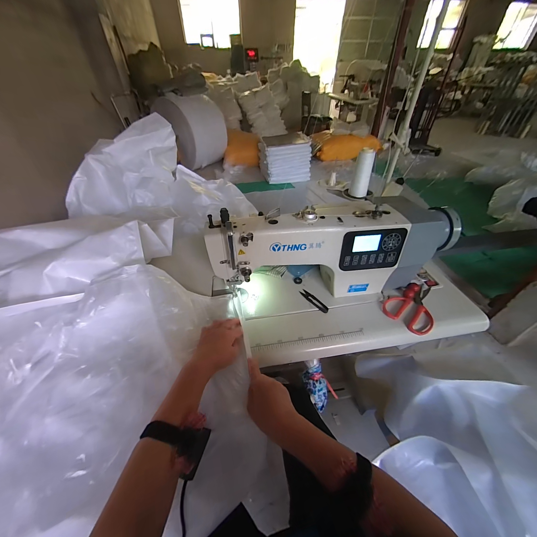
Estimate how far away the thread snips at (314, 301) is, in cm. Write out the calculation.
Edge pixels: (301, 290), (327, 312)
Real span: about 9.4 cm
Span in the image = sqrt((327 - 301)^2 + (312 - 290)^2) = 34 px
Focal length: about 230 px
Distance from the camera = focal length * real span / span in the image = 230 * 9.4 / 34 = 63.6 cm
